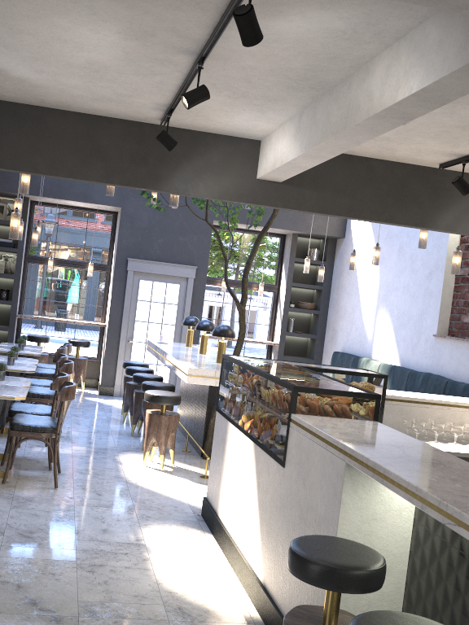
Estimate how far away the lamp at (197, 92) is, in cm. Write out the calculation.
Opposite edges: (202, 66), (183, 104)
Actual size ≈ 22.8 cm
Size in the image = √((202 − 183)² + (104 − 66)²) = 42 px
Focal length ≈ 720 px
Depth = focal length × actual size ÷ size in the image = 720 × 22.8 ÷ 42 = 390.9 cm
